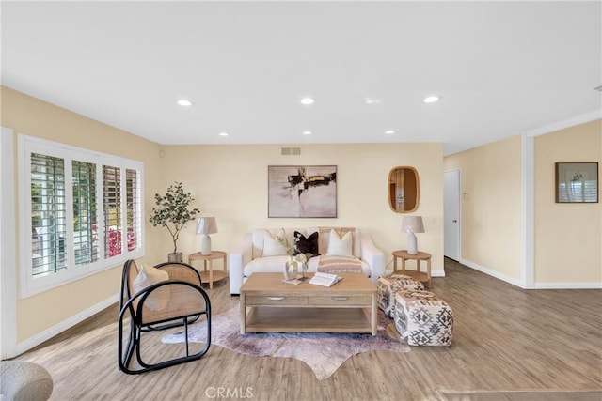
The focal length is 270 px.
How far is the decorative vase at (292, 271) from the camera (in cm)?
307.2
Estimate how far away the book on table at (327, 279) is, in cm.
292.9
